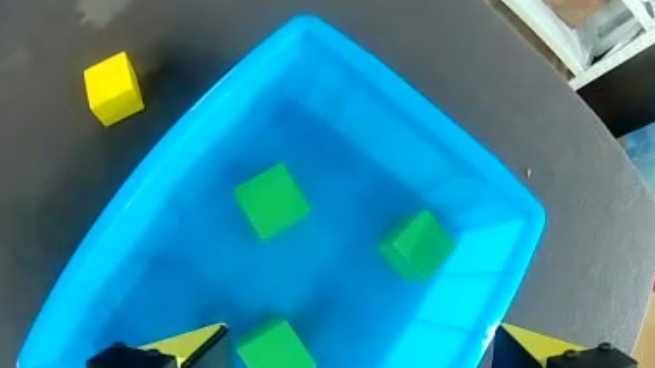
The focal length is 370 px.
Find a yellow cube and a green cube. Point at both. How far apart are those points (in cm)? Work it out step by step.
Yellow cube: at (114, 95), depth ≈ 16.2 cm
Green cube: at (274, 205), depth ≈ 17.3 cm
Gap in the image plane ≈ 11.9 cm
Depth gap = 17.3 − 16.2 = 1.1 cm
Distance = √(gap in the image plane² + depth gap²) = √(11.9² + 1.1²) = 12.0 cm
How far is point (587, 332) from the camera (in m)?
0.263
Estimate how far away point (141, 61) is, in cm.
19.6
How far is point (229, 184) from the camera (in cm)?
19.6
